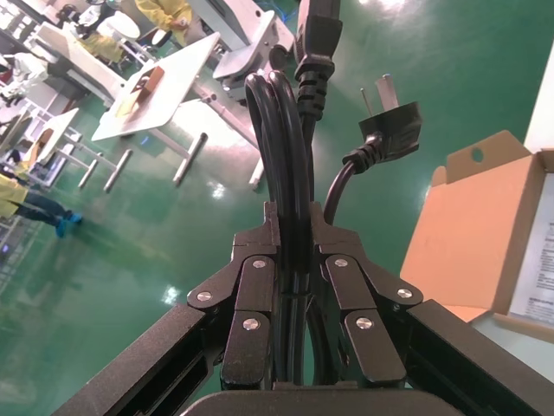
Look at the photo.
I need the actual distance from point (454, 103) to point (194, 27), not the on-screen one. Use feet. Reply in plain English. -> Just about 6.9 ft.
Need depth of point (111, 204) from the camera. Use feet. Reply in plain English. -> Close to 10.7 ft.
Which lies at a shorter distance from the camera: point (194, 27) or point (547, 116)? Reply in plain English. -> Point (547, 116), it seems.
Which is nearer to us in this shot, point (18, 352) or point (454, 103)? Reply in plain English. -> Point (454, 103), it seems.
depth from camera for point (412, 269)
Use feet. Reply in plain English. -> Roughly 2.2 ft.
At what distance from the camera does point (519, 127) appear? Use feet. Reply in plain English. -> Somewhere near 4.6 ft.
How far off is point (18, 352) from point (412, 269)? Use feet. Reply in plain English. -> 11.1 ft or so.
